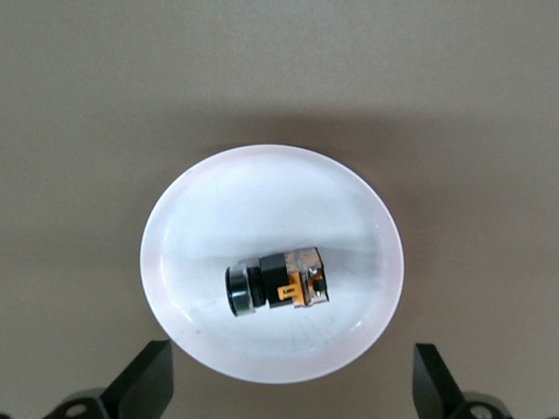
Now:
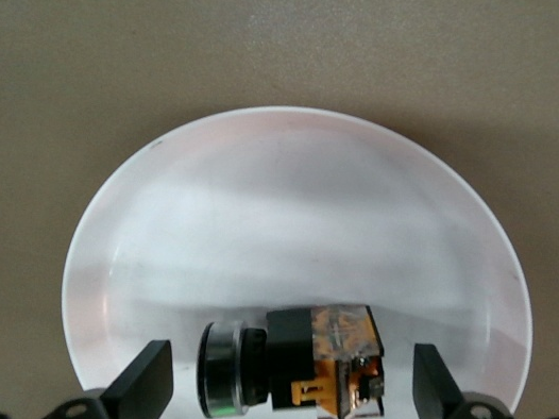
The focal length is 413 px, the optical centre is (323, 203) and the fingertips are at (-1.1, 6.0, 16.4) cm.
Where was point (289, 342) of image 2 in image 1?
[273, 268]
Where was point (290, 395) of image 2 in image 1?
[277, 294]
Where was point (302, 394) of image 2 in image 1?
[284, 293]
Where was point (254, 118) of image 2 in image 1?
[239, 152]
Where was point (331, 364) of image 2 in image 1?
[296, 275]
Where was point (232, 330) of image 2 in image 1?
[241, 269]
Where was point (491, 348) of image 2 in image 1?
[386, 261]
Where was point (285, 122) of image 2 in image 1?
[256, 152]
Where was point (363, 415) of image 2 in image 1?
[318, 301]
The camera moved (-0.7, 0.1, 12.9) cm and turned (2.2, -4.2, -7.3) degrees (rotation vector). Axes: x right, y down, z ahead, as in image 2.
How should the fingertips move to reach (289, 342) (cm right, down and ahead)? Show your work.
Same point in image 1: (273, 268)
Lens distortion: small
With the camera's turn undone = (273, 268) rotated by (-2.2, 4.2, 7.3) degrees = (294, 279)
Disparity in y = 279 - 342 = -63 px
Pixels from centre = 279 - 203 = 76 px
Depth = (focal length * move down - pixels from centre * move ahead) / disparity = (413 * 0.1 - 76 * 12.9) / (-63) = (41.3 - 980.4) / (-63) = -939.1 / (-63) = 14.9 cm
Right of the camera = (x - centre x) * depth / focal length = (289 - 323) * 14.9 / 413 = -1.2 cm
Down from the camera = (y - centre y) * depth / focal length = (342 - 203) * 14.9 / 413 = 5.0 cm
From the fingertips = (right, down, depth) - fingertips = (-1.2, 5.0, 14.9) - (-1.1, 6.0, 16.4) = (-0.1, -1.0, -1.5) cm
If I closed now, would that point be between the fingertips? maybe
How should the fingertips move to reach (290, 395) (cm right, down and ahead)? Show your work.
Same point in image 1: (277, 294)
Lens distortion: small
With the camera's turn undone = (277, 294) rotated by (-2.2, 4.2, 7.3) degrees = (295, 305)
Disparity in y = 305 - 395 = -90 px
Pixels from centre = 305 - 203 = 102 px
Depth = (focal length * move down - pixels from centre * move ahead) / disparity = (413 * 0.1 - 102 * 12.9) / (-90) = (41.3 - 1315.8) / (-90) = -1274.5 / (-90) = 14.2 cm
Right of the camera = (x - centre x) * depth / focal length = (290 - 323) * 14.2 / 413 = -1.1 cm
Down from the camera = (y - centre y) * depth / focal length = (395 - 203) * 14.2 / 413 = 6.6 cm
From the fingertips = (right, down, depth) - fingertips = (-1.1, 6.6, 14.2) - (-1.1, 6.0, 16.4) = (0.0, 0.6, -2.2) cm
If I closed now, would that point be between the fingertips? yes
